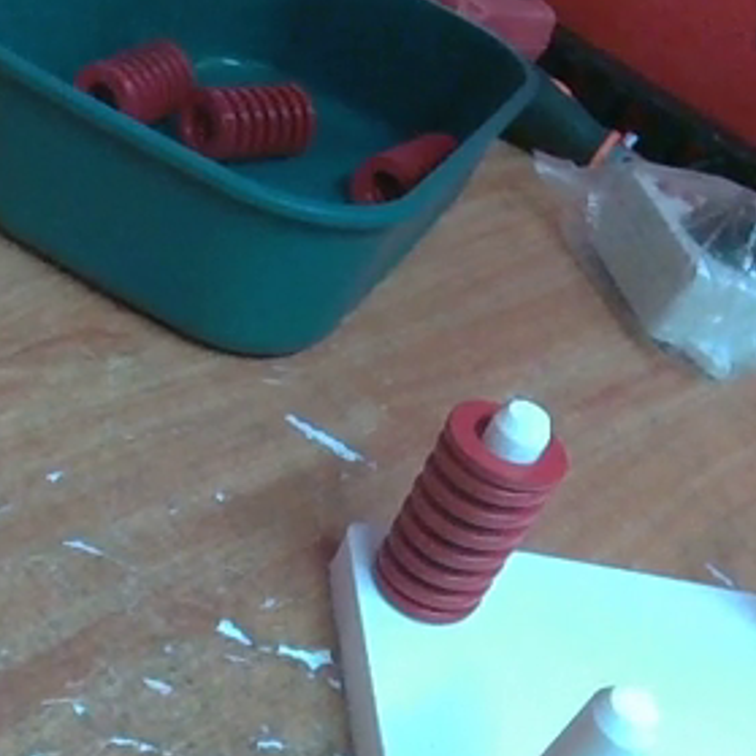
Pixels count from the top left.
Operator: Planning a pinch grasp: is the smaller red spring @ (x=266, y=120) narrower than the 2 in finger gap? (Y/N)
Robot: Y
